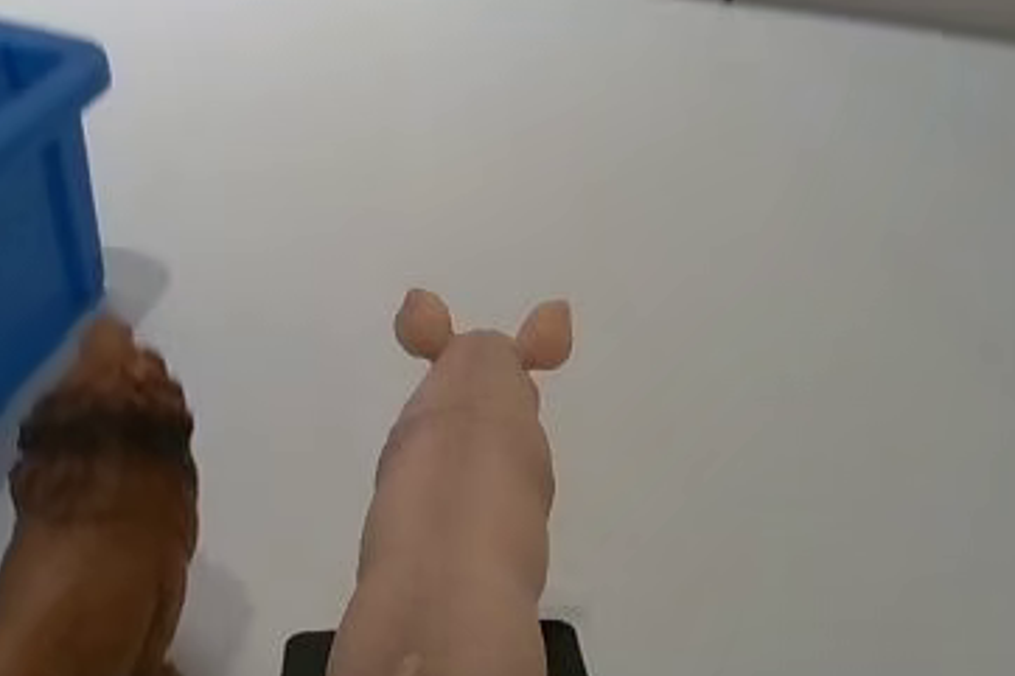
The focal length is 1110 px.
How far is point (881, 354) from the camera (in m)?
0.32
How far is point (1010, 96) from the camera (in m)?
0.43
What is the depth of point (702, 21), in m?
0.48
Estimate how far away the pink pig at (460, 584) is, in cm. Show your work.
Physical span ≈ 2.7 cm
Edge pixels: (357, 576), (541, 591)
Span in pixels = √((541 - 357)² + (591 - 576)²) = 185 px
Depth = focal length × physical span / span in pixels = 1110 × 2.7 / 185 = 16.2 cm
